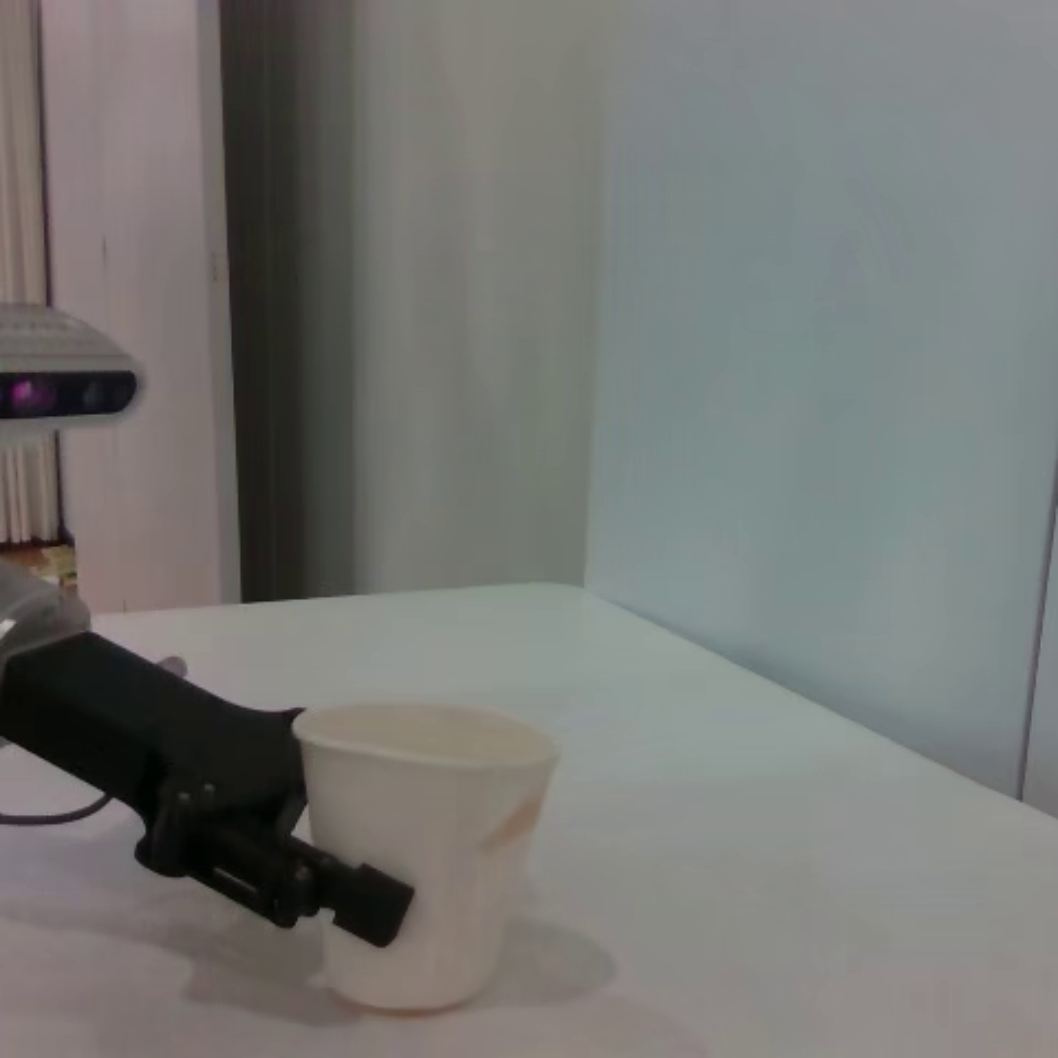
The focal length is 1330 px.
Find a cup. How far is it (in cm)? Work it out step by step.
Position in the image: (424, 847)
Opposite edges: (427, 704), (427, 1010)
Size in pixels = 1010 - 704 = 306 px
Physical size ~ 9.6 cm
Distance from the camera = focal length * physical size / size in pixels = 1330 * 9.6 / 306 = 41.7 cm
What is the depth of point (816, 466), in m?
0.69
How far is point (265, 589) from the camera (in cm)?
166.8
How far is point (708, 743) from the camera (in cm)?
64.7
